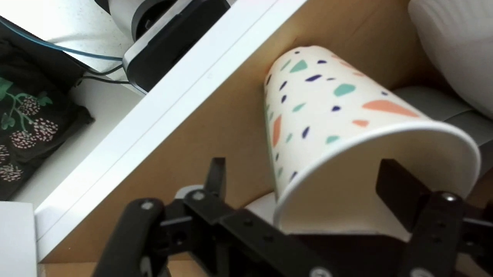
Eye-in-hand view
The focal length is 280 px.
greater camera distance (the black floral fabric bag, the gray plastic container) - The black floral fabric bag.
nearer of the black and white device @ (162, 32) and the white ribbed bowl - The white ribbed bowl.
